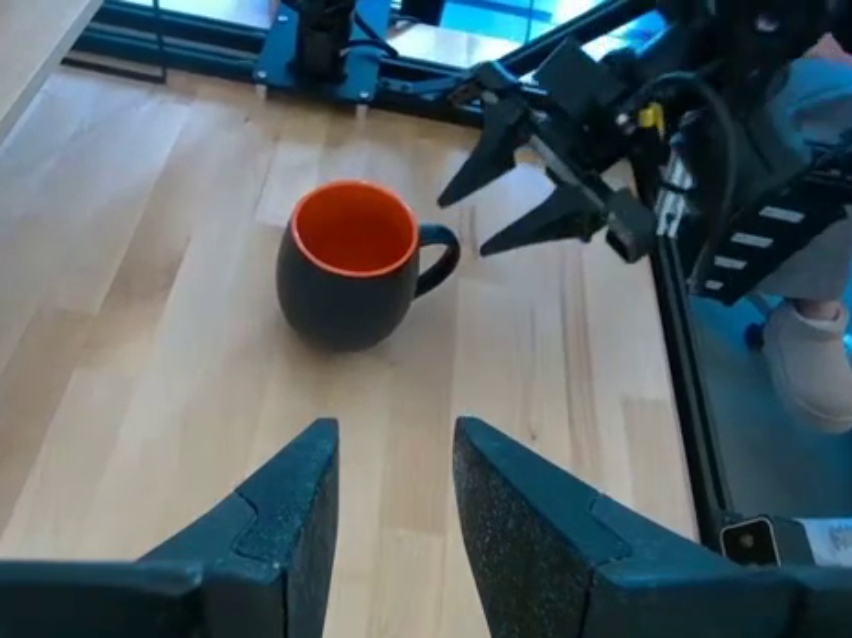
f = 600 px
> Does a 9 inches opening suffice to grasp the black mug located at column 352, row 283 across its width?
yes
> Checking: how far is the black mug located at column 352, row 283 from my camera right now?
about 14.6 inches
